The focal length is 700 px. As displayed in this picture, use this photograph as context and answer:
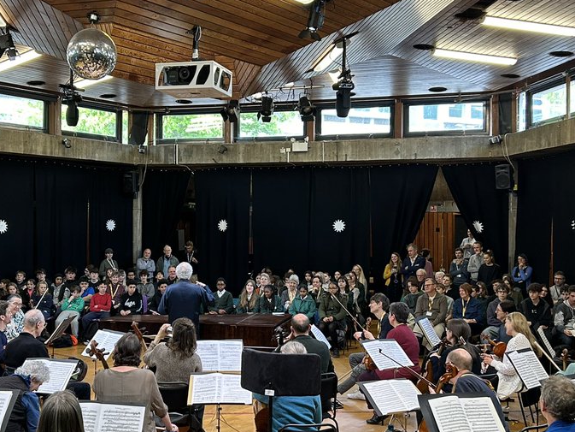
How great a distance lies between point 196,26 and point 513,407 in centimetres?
564

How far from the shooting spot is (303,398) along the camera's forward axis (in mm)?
4864

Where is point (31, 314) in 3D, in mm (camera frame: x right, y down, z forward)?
(-2152, 825, 5722)

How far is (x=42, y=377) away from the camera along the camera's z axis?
16.0ft

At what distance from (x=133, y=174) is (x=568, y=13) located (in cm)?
1008

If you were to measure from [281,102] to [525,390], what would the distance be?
32.6ft

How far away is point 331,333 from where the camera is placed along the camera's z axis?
11902mm

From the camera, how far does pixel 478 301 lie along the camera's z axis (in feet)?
36.5

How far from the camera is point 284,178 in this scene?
15.6m

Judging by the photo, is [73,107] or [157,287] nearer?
[73,107]

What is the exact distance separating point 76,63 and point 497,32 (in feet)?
20.1

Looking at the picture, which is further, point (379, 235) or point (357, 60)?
point (379, 235)

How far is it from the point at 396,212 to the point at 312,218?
185cm

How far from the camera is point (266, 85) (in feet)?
38.6

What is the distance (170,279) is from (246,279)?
2347mm

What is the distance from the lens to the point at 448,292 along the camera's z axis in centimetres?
1361

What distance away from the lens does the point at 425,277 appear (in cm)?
1268

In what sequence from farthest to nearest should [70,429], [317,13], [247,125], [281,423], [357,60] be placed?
[247,125], [357,60], [317,13], [281,423], [70,429]

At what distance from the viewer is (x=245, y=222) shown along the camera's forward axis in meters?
15.9

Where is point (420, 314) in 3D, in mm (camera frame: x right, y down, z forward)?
(1943, 1443, 10395)

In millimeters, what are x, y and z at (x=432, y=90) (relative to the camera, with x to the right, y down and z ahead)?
(2831, -2465, 13915)

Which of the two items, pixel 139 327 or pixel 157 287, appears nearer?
pixel 139 327

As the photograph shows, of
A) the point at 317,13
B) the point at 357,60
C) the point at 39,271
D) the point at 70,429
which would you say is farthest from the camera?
the point at 39,271
